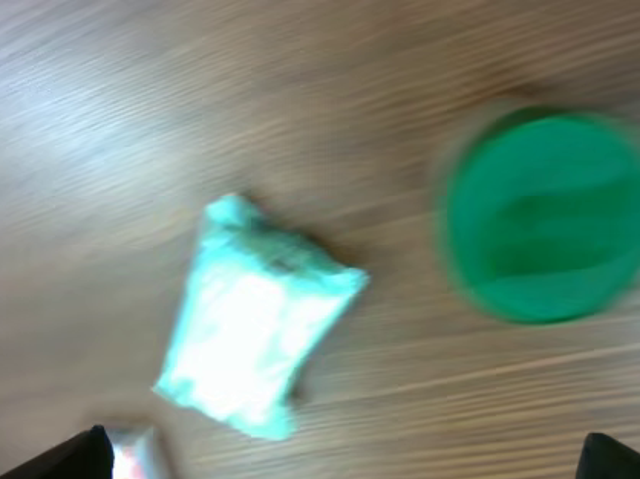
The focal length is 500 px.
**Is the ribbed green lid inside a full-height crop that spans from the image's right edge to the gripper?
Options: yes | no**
yes

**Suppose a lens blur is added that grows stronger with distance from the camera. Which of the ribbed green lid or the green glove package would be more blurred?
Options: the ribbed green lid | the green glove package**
the green glove package

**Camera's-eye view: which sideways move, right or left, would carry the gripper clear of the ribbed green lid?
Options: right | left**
left

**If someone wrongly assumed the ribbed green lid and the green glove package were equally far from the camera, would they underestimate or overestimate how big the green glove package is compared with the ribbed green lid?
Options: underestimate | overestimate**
underestimate

